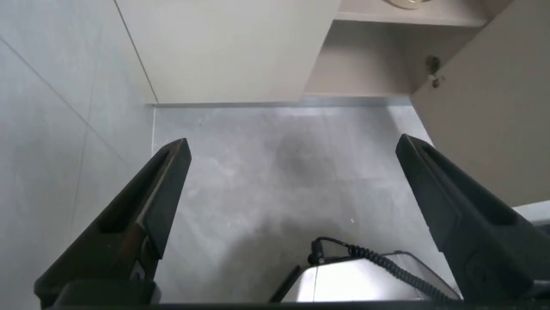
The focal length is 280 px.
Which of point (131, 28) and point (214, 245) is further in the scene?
point (214, 245)

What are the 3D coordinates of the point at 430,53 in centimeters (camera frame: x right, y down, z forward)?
(45.7, -31.1, 78.9)

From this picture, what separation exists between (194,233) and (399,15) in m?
0.719

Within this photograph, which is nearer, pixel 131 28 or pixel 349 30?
pixel 131 28

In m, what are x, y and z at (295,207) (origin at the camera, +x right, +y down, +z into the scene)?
(0.065, 0.138, 0.828)

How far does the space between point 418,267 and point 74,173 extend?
66.0cm

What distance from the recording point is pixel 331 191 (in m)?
0.861

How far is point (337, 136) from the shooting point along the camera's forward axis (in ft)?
3.070

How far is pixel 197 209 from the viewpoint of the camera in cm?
78.3

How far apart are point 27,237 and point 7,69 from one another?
0.182 meters

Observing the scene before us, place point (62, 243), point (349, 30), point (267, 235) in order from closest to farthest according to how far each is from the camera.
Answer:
1. point (62, 243)
2. point (267, 235)
3. point (349, 30)

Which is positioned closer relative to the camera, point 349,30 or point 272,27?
point 272,27

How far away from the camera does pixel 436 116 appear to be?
795 mm

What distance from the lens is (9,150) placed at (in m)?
0.282

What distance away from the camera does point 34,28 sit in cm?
32.1

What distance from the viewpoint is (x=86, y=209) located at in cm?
42.7

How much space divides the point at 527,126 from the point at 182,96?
31.97 inches

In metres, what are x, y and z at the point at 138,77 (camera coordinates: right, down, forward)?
(-0.315, -0.196, 0.642)

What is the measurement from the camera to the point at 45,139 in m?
0.339

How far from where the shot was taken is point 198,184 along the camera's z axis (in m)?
0.808

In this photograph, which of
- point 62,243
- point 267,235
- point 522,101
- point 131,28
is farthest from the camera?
point 267,235

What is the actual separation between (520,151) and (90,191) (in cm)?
87.1

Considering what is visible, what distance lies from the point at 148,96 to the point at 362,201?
68.8 centimetres
